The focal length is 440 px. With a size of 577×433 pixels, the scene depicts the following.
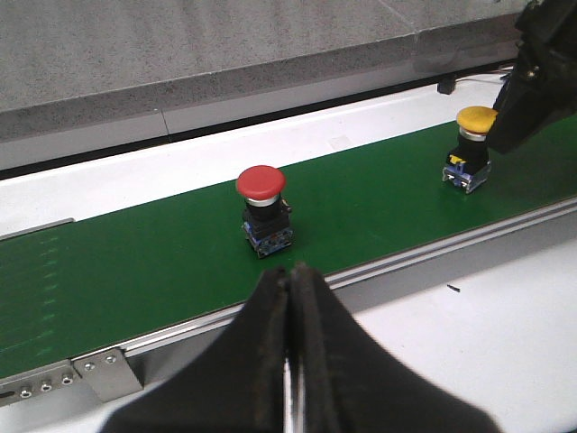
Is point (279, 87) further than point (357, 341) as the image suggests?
Yes

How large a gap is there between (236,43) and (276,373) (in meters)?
0.613

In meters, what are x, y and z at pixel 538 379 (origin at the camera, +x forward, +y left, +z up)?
(0.356, -0.200, -0.146)

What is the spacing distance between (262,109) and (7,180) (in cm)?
35.4

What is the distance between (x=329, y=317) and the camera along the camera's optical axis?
0.293 feet

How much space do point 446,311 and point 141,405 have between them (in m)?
0.391

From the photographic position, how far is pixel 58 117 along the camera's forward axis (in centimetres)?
55.5

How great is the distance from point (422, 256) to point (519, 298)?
0.109m

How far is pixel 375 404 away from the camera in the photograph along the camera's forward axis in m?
0.061

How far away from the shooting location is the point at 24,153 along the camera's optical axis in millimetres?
585

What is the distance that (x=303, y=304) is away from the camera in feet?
0.320

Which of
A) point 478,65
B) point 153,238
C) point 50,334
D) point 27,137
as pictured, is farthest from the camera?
point 478,65

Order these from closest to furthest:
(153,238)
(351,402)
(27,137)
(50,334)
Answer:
(351,402) < (50,334) < (153,238) < (27,137)

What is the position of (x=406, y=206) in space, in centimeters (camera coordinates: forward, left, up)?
(41.1, -10.9, -0.9)

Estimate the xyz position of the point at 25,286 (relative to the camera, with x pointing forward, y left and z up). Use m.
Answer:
(0.375, 0.221, -0.076)

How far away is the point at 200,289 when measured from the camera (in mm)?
360

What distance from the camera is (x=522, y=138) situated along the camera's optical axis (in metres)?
0.358

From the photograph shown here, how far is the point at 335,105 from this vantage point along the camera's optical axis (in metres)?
0.673

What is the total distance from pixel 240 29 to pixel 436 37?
0.941ft

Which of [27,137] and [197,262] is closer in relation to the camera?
[197,262]

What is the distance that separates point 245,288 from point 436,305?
0.183 metres

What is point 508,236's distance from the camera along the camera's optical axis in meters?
0.464
